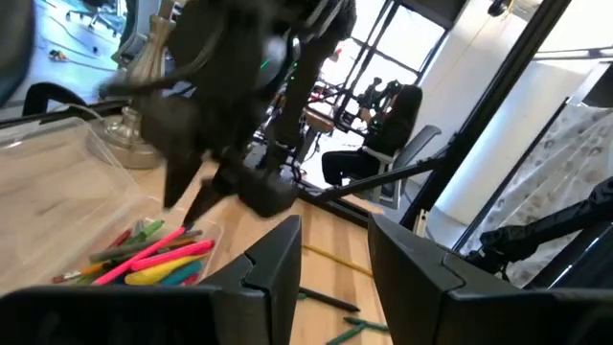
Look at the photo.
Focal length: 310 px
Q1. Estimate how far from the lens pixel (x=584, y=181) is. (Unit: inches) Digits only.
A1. 90.5

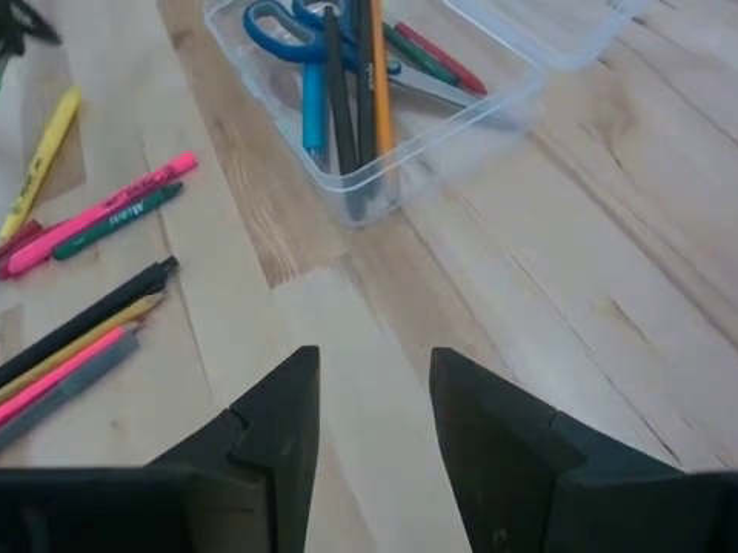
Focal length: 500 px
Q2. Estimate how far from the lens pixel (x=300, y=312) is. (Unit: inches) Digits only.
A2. 9.5

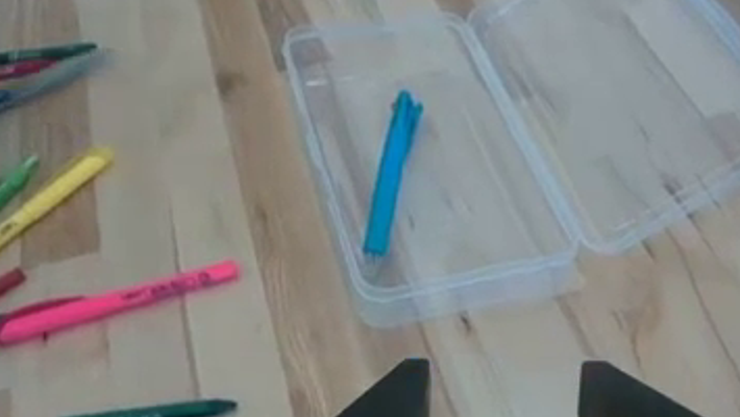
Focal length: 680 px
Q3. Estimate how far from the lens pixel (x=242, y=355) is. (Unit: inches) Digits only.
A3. 14.6

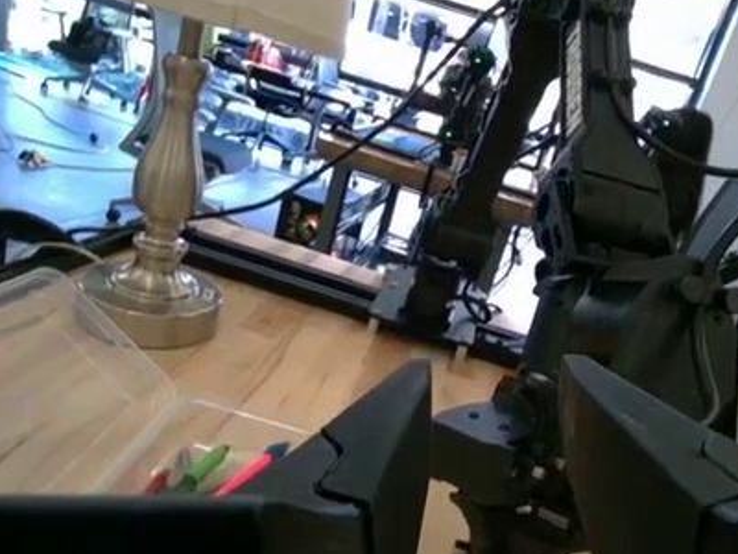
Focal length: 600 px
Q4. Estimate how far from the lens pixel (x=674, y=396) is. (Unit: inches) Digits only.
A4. 10.1

